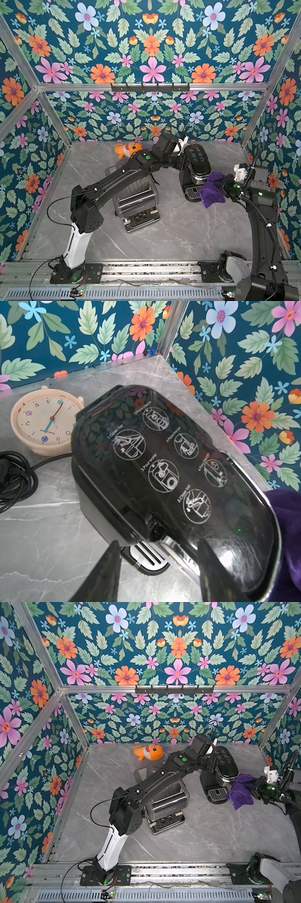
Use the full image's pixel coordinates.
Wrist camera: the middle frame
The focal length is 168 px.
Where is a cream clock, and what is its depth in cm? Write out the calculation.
Pixel: (46, 422)
Edge pixels: (34, 452), (53, 389)
Apparent size = √((53 − 34)² + (452 − 389)²) = 66 px
True size ≈ 12.9 cm
Distance from the camera = focal length × true size ÷ apparent size = 168 × 12.9 ÷ 66 = 32.8 cm
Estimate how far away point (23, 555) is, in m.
0.257
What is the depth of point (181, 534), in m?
0.110
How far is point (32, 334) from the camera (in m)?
0.322
